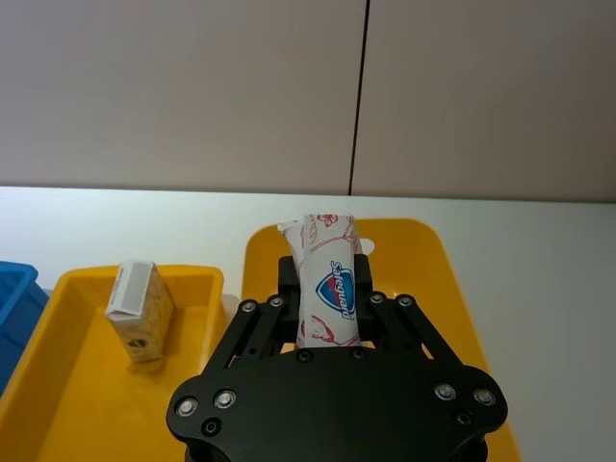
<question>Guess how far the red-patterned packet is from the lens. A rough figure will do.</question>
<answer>It's about 15 cm away.</answer>
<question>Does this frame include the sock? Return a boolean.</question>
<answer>false</answer>
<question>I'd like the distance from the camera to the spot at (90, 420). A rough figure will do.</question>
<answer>I'd say 38 cm.</answer>
